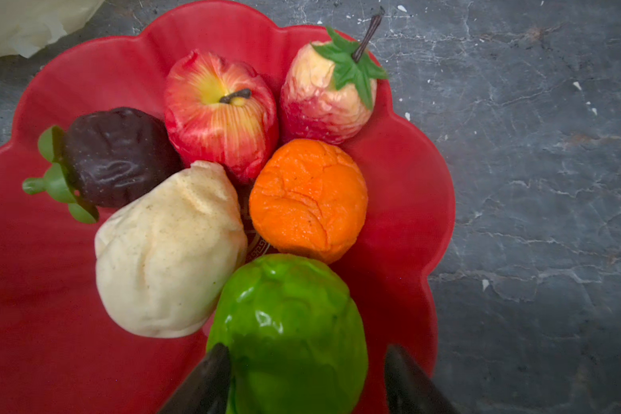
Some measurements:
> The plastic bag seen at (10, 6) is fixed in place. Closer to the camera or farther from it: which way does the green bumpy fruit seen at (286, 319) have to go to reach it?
farther
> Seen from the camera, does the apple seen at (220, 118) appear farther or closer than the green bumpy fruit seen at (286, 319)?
farther
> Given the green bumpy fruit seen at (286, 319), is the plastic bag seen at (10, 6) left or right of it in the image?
left
